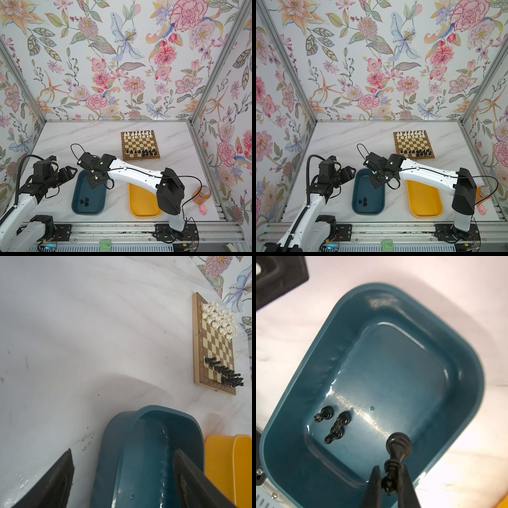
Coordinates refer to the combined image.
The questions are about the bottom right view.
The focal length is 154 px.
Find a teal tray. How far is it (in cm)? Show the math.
Location: (466, 380)
Edges: (292, 502), (438, 318)
Size in pixels = √((438 − 292)² + (502 − 318)²) = 235 px
True size ≈ 24.6 cm
Depth = focal length × true size / size in pixels = 154 × 24.6 / 235 = 16.1 cm
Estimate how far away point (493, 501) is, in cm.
21.4
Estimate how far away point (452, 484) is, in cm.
21.9
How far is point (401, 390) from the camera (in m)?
0.211
